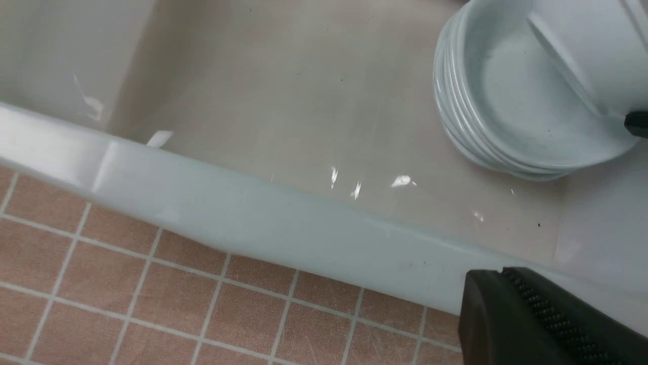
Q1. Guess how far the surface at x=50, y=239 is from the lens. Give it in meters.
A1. 0.304 m

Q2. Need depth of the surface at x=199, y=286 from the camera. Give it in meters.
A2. 0.315 m

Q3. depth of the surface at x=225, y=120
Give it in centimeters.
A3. 33.0 cm

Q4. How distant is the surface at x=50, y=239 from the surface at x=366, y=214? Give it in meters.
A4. 0.234 m

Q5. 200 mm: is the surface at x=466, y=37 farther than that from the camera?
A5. yes

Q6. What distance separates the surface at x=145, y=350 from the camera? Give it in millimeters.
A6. 304 mm

